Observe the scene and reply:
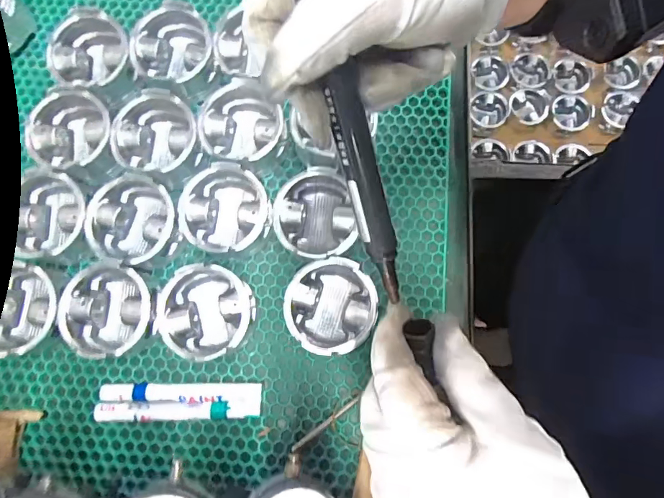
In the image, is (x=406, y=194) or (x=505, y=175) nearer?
(x=406, y=194)

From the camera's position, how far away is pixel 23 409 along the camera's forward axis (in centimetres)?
40.5

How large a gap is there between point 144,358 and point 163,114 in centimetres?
23.8

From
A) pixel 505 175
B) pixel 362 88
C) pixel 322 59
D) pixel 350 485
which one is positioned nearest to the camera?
pixel 322 59

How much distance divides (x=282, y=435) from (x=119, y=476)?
0.152 m

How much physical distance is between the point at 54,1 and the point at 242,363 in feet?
1.478

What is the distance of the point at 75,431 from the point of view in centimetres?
40.3

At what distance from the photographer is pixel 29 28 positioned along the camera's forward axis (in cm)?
47.8

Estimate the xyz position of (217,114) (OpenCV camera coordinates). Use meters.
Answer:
(-0.107, -0.126, 0.408)

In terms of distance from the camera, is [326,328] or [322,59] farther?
[326,328]

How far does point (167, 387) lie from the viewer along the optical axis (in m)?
0.397

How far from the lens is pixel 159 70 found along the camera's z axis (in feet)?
1.452

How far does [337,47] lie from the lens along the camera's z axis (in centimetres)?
14.7

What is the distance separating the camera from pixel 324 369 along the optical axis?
403mm

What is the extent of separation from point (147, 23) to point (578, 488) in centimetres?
48.1

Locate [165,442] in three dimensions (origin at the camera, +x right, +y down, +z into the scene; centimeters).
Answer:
(-15.2, 17.6, 40.0)

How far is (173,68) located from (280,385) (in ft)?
1.132

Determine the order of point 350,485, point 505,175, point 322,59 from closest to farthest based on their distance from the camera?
point 322,59 < point 350,485 < point 505,175

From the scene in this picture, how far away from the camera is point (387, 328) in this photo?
0.206 meters

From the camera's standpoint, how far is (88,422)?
40.4 centimetres

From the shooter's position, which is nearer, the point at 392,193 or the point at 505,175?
the point at 392,193

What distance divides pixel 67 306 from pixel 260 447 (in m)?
0.209

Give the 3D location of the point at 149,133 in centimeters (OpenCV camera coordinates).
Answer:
(-17.7, -11.2, 42.5)
